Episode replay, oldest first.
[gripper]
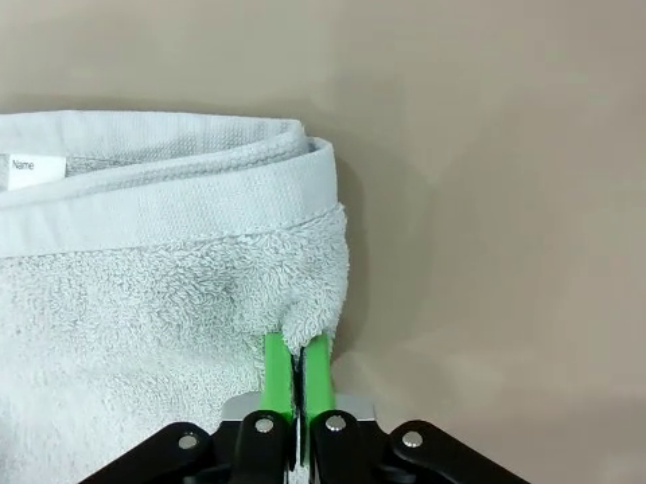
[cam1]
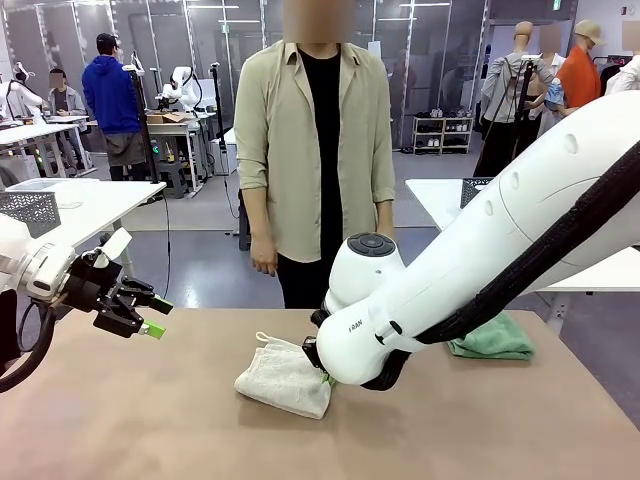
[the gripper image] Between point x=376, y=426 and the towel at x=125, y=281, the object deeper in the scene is the towel at x=125, y=281.
